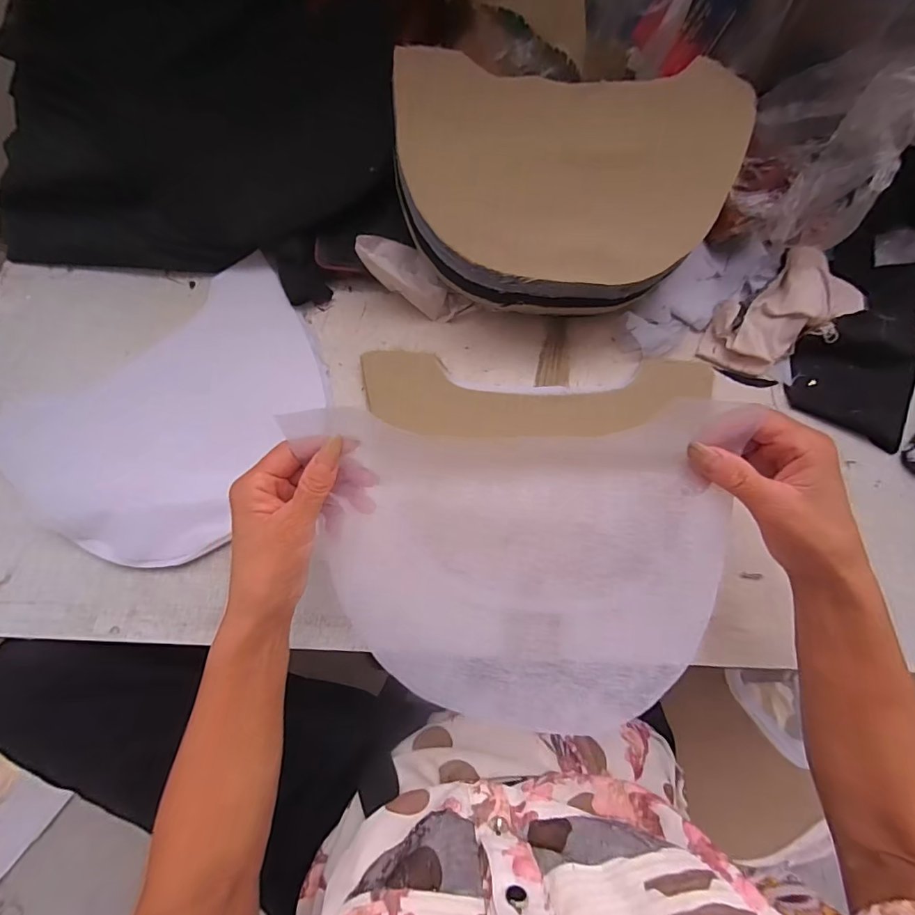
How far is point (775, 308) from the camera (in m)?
0.40
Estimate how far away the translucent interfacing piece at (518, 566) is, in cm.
29.2
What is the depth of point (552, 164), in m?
0.34
